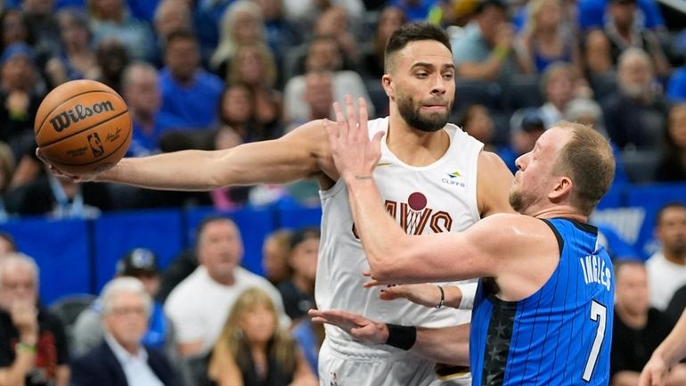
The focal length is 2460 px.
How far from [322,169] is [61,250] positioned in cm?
888

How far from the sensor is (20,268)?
1705 centimetres

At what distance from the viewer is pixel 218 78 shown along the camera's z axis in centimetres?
2575

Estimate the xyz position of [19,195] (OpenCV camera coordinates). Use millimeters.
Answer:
(-2708, 22, 20562)

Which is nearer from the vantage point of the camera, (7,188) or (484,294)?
(484,294)

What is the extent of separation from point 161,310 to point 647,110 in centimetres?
863

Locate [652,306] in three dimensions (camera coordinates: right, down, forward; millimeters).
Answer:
(2384, 871, 18937)

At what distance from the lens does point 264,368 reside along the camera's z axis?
17.5 meters

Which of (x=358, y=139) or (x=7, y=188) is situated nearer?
(x=358, y=139)

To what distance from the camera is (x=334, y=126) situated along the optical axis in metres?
10.5

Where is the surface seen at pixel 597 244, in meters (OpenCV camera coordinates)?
(1.03, 0.21, 9.96)

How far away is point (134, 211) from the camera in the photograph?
21.0 m

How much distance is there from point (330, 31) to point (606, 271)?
1666 cm

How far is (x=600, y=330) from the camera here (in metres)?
9.80

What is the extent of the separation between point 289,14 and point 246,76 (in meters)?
4.20

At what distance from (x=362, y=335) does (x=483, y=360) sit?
4.10 ft

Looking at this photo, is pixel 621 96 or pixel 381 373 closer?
pixel 381 373

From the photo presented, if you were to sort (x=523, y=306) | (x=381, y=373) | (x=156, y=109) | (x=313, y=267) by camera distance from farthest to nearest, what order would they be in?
(x=156, y=109), (x=313, y=267), (x=381, y=373), (x=523, y=306)

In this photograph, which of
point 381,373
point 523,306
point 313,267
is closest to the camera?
point 523,306

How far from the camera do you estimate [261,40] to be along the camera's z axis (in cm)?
2542

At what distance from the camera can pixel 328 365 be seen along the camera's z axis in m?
11.9

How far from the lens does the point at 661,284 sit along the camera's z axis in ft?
67.2

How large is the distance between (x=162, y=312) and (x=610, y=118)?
8.35 meters
